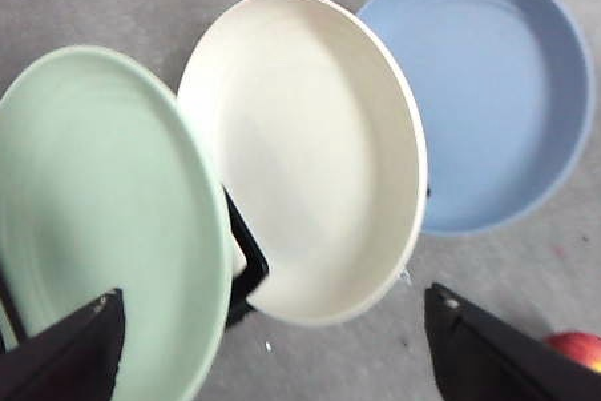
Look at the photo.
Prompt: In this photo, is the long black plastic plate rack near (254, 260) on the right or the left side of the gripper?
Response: left

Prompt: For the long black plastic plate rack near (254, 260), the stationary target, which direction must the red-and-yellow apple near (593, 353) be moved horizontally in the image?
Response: left

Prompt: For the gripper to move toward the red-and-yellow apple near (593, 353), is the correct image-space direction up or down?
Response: down

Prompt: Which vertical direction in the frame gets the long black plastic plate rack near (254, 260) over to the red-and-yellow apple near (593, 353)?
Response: down

